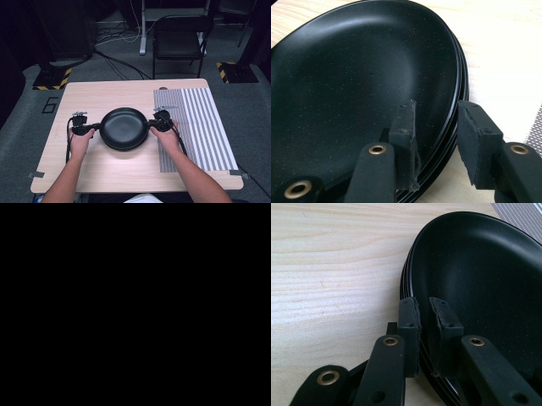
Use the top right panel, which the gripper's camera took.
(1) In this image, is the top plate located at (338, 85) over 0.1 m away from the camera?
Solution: yes
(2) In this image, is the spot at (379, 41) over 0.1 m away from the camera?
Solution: yes
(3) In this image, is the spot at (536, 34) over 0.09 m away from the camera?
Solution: yes
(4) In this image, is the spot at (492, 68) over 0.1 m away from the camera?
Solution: yes
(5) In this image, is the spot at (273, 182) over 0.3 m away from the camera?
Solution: no
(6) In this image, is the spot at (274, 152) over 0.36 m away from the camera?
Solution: no
